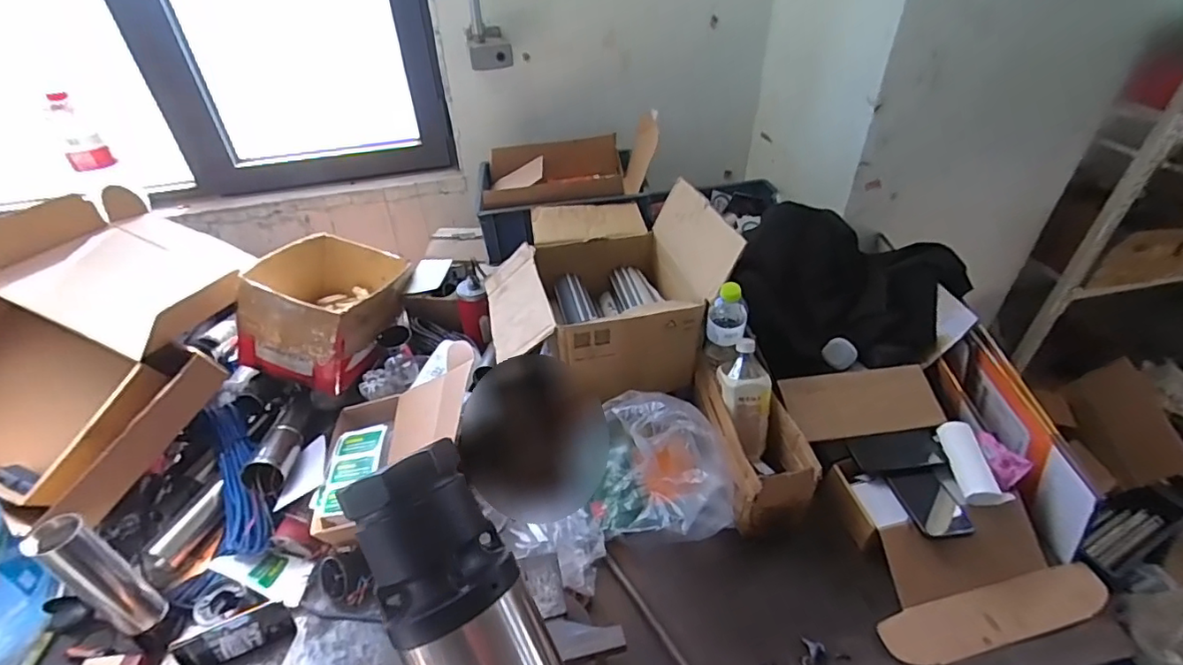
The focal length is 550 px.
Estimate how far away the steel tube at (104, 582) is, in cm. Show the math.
Edge pixels: (38, 523), (159, 623)
True span ≈ 23.9 cm
Span in pixels = √((159 - 38)² + (623 - 523)²) = 157 px
Depth = focal length × true span / span in pixels = 550 × 23.9 / 157 = 83.7 cm
